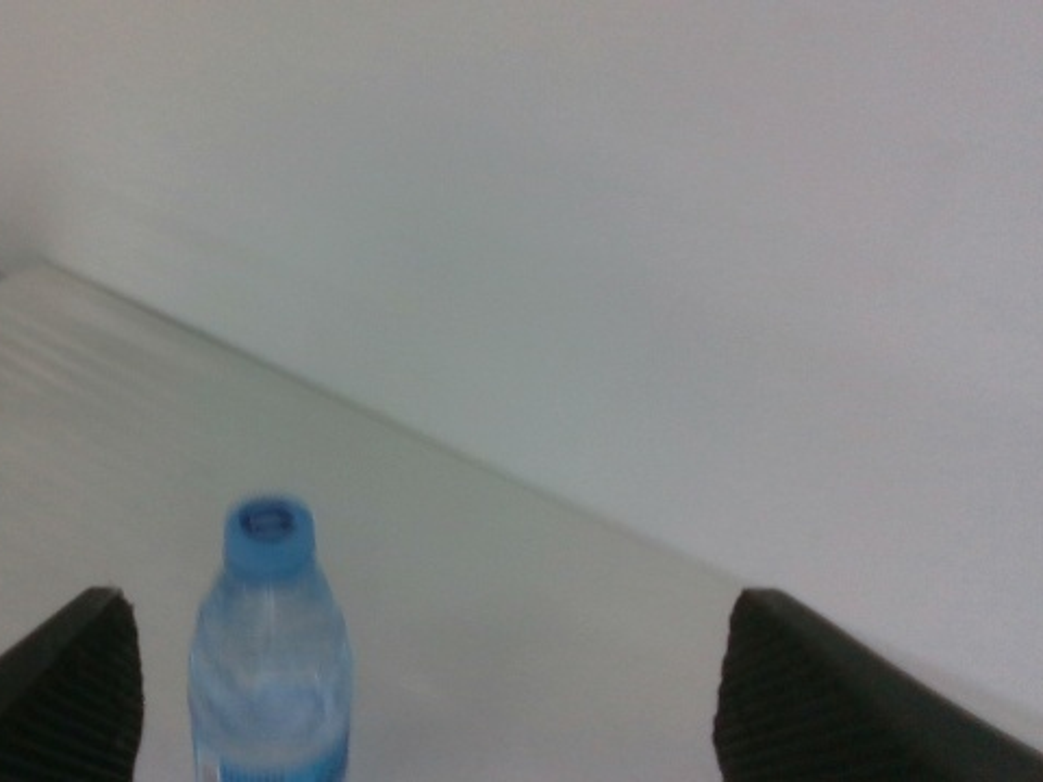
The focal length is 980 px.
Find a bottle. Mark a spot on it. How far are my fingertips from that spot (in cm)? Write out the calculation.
Where the fingertips would meet: at (439, 651), depth ≈ 11.9 cm
Bottle: at (270, 648), depth ≈ 35.8 cm
Ahead = object depth − fingertip depth = 35.8 − 11.9 = 23.9 cm
Right of the fingertips ≈ -4.8 cm
Down from the fingertips ≈ 6.2 cm
Straight-line distance = √(ahead² + right² + down²) = √(23.9² + (-4.8)² + 6.2²) = 25.2 cm
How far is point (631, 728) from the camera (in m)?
0.476
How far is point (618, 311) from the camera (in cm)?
52.8
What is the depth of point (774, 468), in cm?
51.9
